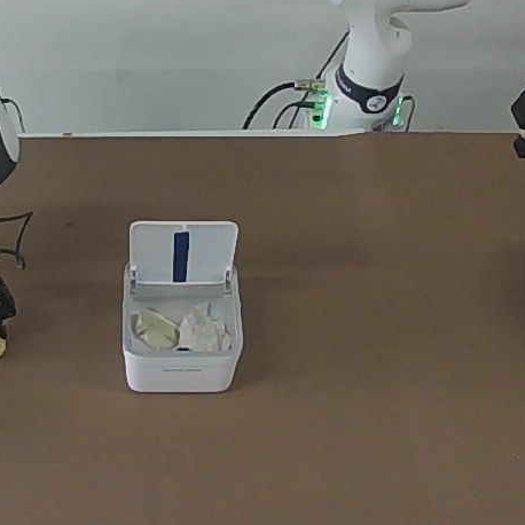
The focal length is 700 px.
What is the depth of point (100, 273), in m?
1.071
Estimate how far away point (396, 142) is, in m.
1.239
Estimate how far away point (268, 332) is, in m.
1.016
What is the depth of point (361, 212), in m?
1.150
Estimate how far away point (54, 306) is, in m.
1.035
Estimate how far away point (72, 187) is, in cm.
117.4
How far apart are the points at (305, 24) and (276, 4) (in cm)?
10.4
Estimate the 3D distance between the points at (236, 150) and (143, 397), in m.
0.502
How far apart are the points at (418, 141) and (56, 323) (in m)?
0.716
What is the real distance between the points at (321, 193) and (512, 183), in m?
0.327
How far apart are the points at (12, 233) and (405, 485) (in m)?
0.674
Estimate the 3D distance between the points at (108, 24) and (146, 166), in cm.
73.3
